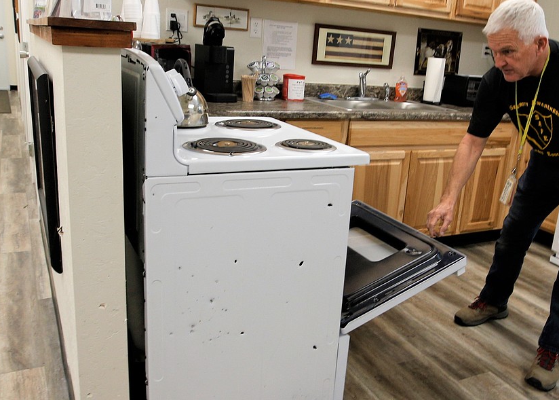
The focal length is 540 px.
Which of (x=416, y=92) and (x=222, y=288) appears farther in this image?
(x=416, y=92)

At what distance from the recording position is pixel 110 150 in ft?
4.22

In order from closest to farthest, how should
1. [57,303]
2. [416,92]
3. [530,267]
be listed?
[57,303], [530,267], [416,92]

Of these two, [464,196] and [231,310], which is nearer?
[231,310]

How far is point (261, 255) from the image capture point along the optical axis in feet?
5.13

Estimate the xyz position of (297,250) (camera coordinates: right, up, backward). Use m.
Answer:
(0.05, -0.15, -1.62)

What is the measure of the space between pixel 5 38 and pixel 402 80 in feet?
27.0

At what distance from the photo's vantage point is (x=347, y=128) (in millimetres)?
3003

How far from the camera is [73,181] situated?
4.15 feet

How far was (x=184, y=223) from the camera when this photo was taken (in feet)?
4.67

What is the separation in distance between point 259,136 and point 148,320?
0.73m

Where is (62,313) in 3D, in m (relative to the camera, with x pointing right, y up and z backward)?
(-0.81, -0.43, -1.97)

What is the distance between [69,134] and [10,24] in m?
9.50

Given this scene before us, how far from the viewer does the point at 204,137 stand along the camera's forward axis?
1742 millimetres

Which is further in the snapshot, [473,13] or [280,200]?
[473,13]

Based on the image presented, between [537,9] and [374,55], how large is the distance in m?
1.99

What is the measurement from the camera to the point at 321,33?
3571 millimetres

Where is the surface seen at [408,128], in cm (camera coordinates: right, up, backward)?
(73, 41, -319)

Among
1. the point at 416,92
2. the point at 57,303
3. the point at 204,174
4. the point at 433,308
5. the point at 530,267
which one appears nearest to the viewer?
the point at 204,174

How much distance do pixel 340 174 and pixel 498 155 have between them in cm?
229

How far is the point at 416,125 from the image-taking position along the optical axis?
322cm

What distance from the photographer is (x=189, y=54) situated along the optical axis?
2.96m

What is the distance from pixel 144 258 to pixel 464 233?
273cm
